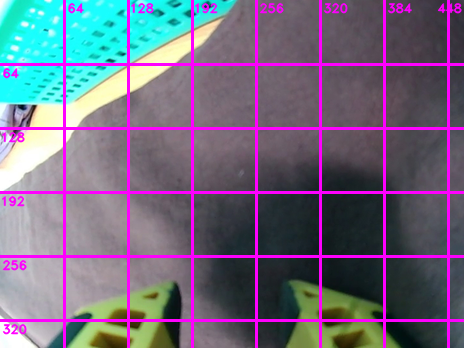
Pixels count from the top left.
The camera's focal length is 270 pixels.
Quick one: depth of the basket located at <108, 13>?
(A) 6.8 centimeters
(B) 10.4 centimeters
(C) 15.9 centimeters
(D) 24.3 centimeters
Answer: (B) 10.4 centimeters
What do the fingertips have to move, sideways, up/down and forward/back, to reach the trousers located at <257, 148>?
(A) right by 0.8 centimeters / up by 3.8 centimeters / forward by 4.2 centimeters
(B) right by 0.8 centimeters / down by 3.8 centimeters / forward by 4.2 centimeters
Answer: (A) right by 0.8 centimeters / up by 3.8 centimeters / forward by 4.2 centimeters
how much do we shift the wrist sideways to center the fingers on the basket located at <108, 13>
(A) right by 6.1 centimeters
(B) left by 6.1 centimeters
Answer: (B) left by 6.1 centimeters
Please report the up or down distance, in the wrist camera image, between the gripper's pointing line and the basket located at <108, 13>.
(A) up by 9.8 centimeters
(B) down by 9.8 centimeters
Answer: (A) up by 9.8 centimeters
